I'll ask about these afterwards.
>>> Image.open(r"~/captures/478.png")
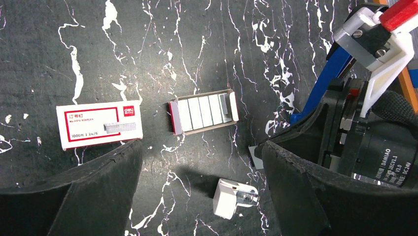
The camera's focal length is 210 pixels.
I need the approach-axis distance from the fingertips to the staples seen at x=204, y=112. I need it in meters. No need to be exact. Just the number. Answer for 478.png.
0.08
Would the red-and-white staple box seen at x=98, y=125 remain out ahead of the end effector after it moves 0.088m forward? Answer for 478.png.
no
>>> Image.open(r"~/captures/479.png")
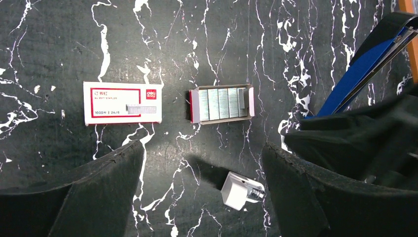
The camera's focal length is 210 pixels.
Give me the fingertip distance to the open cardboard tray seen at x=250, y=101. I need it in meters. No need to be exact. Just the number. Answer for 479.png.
0.13
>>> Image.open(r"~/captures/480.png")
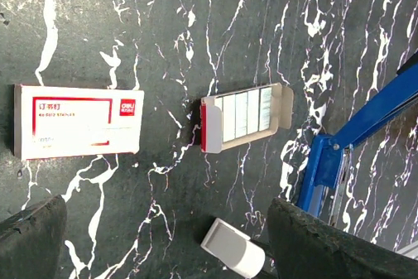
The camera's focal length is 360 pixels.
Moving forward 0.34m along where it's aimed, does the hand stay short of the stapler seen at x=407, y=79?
no
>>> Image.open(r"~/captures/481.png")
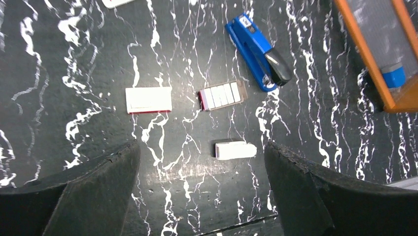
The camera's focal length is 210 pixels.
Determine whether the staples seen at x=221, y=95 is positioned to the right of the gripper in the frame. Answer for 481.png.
yes
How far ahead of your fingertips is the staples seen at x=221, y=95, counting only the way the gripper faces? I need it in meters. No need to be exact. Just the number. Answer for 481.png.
0.20
